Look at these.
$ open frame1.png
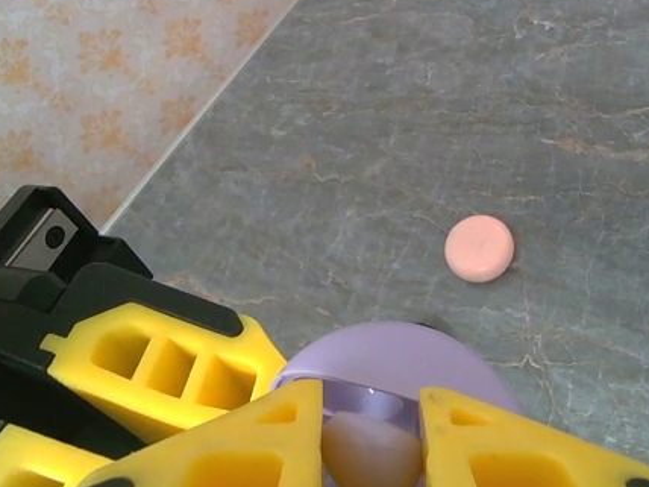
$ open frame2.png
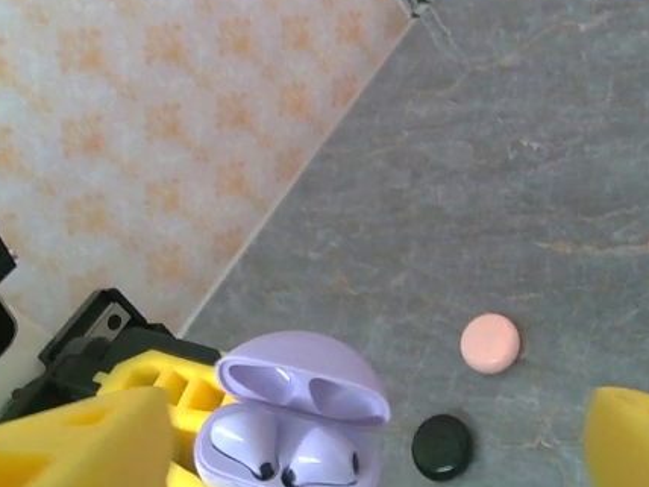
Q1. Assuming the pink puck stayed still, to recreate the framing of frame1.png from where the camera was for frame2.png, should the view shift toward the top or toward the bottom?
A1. toward the bottom

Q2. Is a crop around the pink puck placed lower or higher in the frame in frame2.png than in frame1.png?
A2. lower

